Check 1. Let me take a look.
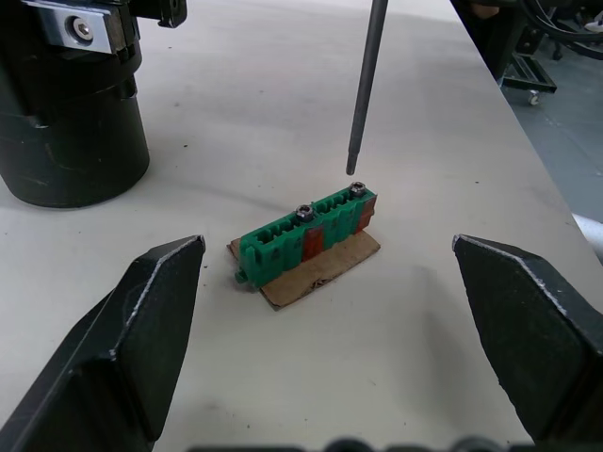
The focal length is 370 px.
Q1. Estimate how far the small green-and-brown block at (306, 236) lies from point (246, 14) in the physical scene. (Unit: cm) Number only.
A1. 25.9

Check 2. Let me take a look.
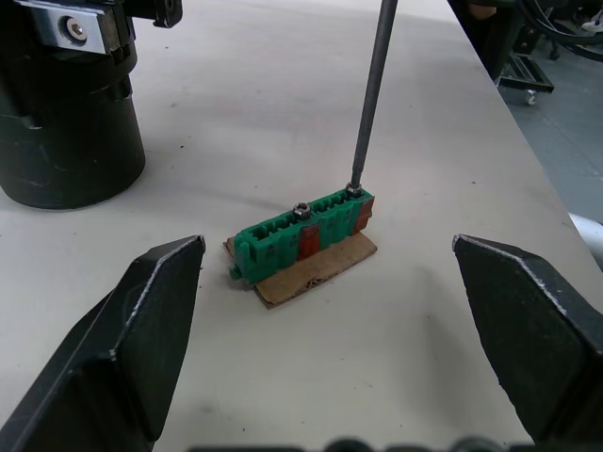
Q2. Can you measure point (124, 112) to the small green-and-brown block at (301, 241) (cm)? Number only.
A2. 7.2

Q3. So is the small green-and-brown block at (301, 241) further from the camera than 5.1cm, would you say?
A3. Yes.

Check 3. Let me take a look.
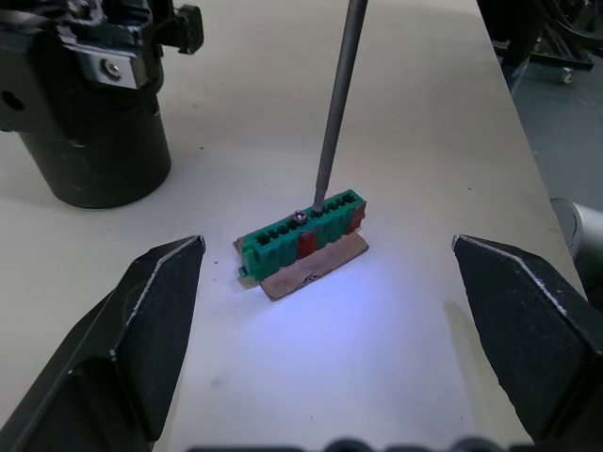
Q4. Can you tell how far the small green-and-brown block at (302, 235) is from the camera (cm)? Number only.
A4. 12.4

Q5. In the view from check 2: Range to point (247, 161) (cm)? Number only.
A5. 15.3

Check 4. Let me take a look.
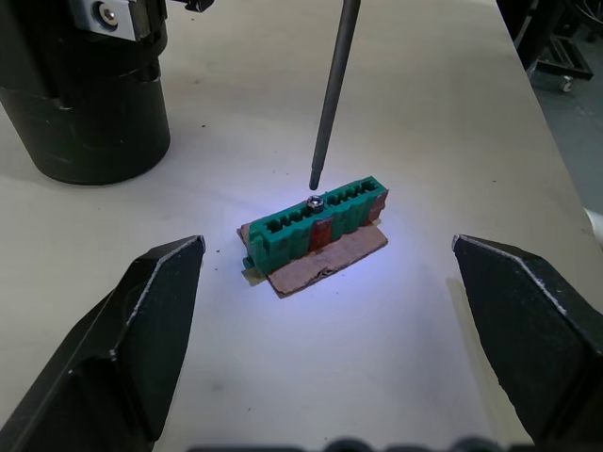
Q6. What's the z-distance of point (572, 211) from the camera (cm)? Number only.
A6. 14.8

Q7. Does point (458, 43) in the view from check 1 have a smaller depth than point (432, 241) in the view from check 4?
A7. No.

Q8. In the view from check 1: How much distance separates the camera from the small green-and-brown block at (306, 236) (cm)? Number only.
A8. 10.7

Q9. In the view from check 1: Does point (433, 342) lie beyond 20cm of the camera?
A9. No.

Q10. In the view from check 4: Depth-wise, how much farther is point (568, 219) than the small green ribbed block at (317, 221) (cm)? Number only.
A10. 3.5

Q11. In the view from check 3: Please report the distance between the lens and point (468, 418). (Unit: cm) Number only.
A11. 10.2

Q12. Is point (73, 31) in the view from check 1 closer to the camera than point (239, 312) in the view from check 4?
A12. Yes.

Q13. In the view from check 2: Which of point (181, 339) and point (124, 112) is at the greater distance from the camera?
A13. point (124, 112)

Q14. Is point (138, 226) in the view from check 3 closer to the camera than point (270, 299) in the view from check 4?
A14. No.

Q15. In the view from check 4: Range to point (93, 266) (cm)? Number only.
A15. 10.8

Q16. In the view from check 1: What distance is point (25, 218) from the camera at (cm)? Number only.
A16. 12.0

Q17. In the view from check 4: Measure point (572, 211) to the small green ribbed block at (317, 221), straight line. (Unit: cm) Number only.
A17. 11.3

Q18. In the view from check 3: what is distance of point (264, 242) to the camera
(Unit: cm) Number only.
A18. 12.3

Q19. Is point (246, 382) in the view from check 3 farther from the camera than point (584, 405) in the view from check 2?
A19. Yes.

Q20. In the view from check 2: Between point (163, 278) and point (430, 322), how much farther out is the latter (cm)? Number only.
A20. 3.3

